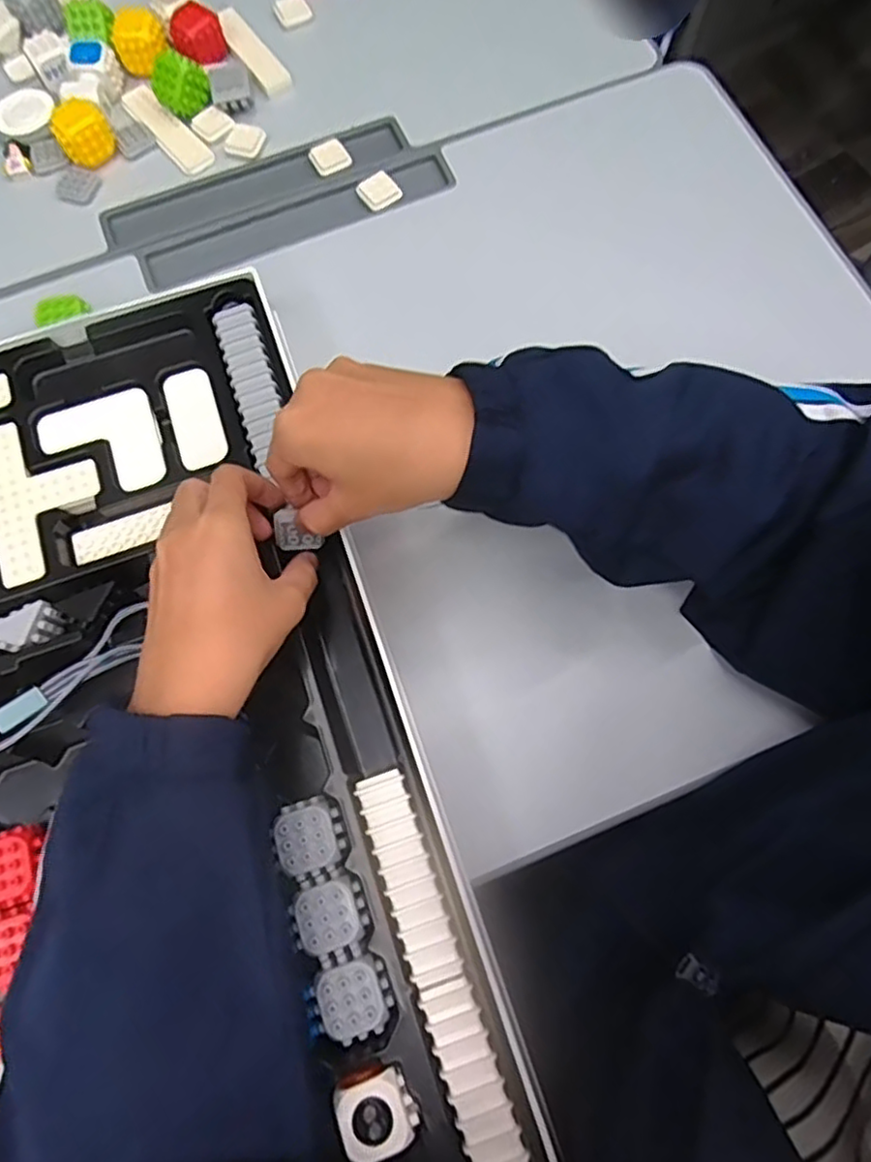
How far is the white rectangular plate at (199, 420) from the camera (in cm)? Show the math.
Opposite edges: (183, 371), (209, 468)
Physical size ≈ 6.1 cm
Size in pixels = sqrt((209 - 183)^2 + (468 - 371)^2) = 100 px
Focal length ≈ 650 px
Distance = focal length * physical size / size in pixels = 650 * 6.1 / 100 = 39.6 cm
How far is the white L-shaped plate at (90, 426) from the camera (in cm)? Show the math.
Opposite edges: (42, 452), (155, 418)
Physical size ≈ 7.1 cm
Size in pixels = sqrt((155 - 42)^2 + (452 - 418)^2) = 118 px
Distance = focal length * physical size / size in pixels = 650 * 7.1 / 118 = 39.1 cm
